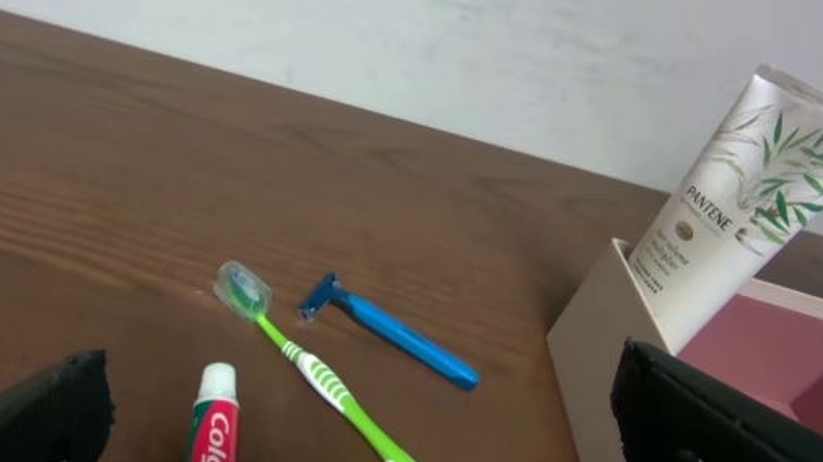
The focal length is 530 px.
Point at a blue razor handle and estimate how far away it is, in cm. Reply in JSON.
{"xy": [422, 348], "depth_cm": 31.8}
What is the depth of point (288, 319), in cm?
32.4
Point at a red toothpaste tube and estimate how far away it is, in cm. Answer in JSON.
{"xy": [215, 407], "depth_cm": 23.9}
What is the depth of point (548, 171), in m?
0.62
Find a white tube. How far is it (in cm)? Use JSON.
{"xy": [783, 155], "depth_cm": 24.1}
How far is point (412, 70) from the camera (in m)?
0.60
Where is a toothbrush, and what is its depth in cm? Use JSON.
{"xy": [241, 290], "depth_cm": 31.5}
